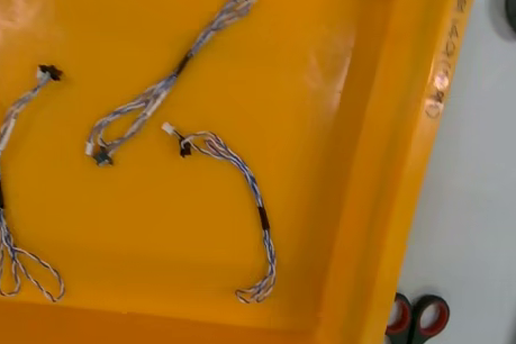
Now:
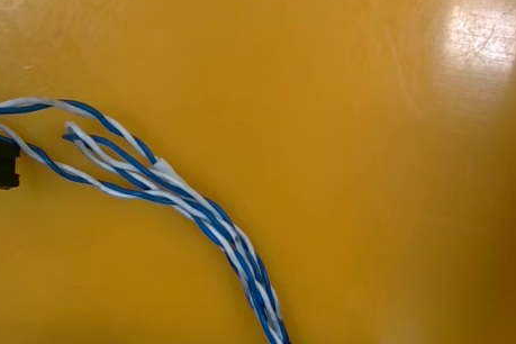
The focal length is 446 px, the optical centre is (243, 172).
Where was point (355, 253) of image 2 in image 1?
[280, 175]
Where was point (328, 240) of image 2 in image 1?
[273, 171]
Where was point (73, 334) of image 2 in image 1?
[199, 200]
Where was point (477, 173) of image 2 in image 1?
[313, 152]
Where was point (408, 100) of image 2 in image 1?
[293, 133]
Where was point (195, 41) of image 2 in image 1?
[238, 117]
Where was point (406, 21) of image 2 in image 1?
[292, 113]
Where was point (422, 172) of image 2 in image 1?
[298, 152]
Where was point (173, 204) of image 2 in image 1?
[232, 160]
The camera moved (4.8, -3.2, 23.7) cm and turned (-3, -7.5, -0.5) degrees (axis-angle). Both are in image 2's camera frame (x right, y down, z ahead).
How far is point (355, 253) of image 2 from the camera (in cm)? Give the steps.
Match in image 1: (280, 175)
Lens distortion: small
With the camera's turn undone = (280, 175) rotated by (3, 7.5, 0.5) degrees = (340, 152)
Shift in y = 152 - 253 = -101 px
Pixels from centre = 152 - 172 = -20 px
Depth = (focal length * move down - pixels from centre * move ahead) / shift = (446 * (-3.2) - (-20) * 23.7) / (-101) = (-1427.2 - (-474)) / (-101) = -953.2 / (-101) = 9.4 cm
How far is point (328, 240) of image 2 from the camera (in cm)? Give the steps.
Match in image 1: (273, 171)
Lens distortion: small
With the camera's turn undone = (273, 171) rotated by (3, 7.5, 0.5) degrees = (333, 148)
Shift in y = 148 - 240 = -92 px
Pixels from centre = 148 - 172 = -24 px
Depth = (focal length * move down - pixels from centre * move ahead) / shift = (446 * (-3.2) - (-24) * 23.7) / (-92) = (-1427.2 - (-568.8)) / (-92) = -858.4 / (-92) = 9.3 cm
